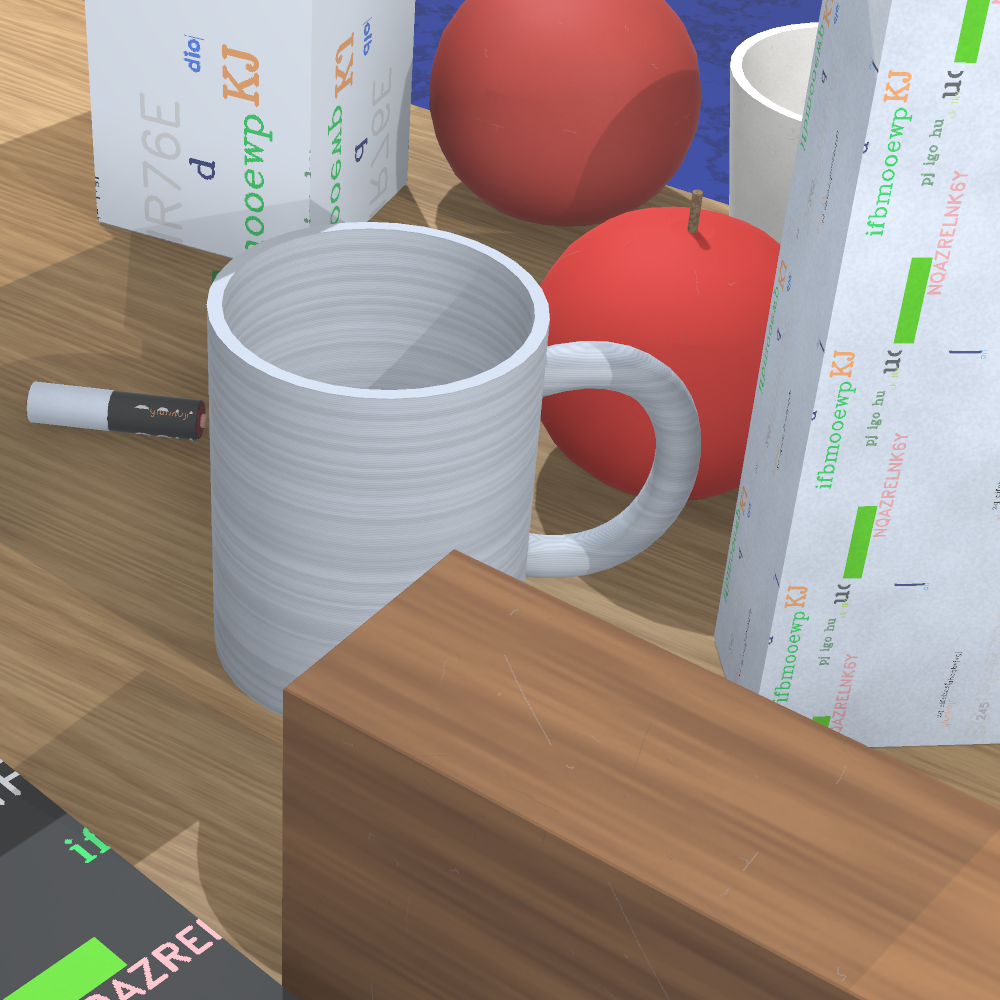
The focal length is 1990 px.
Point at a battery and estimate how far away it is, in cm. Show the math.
Position in the image: (116, 411)
Opposite edges: (114, 431), (119, 391)
Span in pixels = √((119 − 114)² + (431 − 391)²) = 40 px
True span ≈ 1.0 cm
Depth = focal length × true span ÷ span in pixels = 1990 × 1.0 ÷ 40 = 49.8 cm
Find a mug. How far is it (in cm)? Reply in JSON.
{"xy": [395, 461], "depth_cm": 38.5}
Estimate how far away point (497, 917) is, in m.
0.319
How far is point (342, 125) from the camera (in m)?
0.571
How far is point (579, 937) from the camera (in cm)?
31.0
